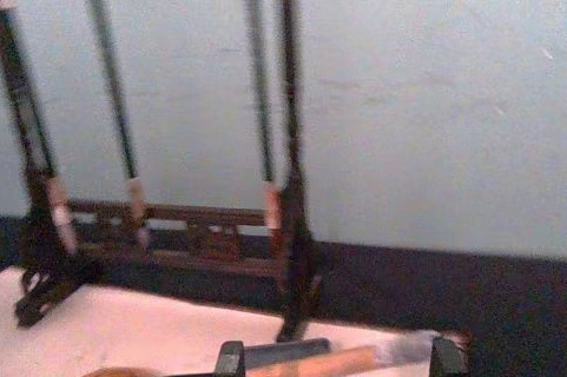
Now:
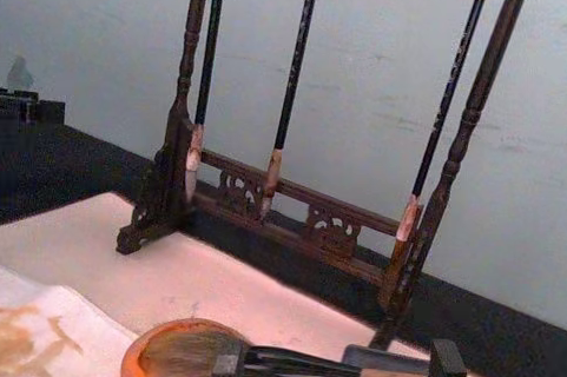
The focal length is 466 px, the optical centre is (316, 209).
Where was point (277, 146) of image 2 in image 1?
[131, 176]
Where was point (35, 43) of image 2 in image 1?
out of view
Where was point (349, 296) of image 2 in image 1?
[263, 292]
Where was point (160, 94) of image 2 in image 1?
hidden
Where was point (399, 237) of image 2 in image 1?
[270, 226]
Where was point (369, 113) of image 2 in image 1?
[235, 109]
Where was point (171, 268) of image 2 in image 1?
[78, 325]
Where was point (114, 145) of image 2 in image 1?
[15, 217]
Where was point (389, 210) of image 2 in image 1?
hidden
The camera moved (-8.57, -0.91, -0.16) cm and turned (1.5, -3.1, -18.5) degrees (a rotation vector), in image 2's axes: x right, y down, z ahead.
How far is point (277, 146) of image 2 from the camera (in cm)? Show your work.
Same point in image 1: (131, 176)
Lens distortion: small
With the camera's turn undone = (131, 176) rotated by (-1.5, 3.1, 18.5) degrees = (177, 137)
Shift in x = 177 - 277 = -100 px
Pixels from centre = 177 - 316 = -139 px
Depth = (focal length * move right - pixels from centre * move ahead) / shift = (466 * (-8.57) - (-139) * (-0.16)) / (-100) = (-3993.62 - 22.24) / (-100) = -4015.86 / (-100) = 40.2 cm
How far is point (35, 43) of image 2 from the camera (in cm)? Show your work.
Same point in image 1: out of view, so can't triangulate
Estimated depth ~ 74.2 cm
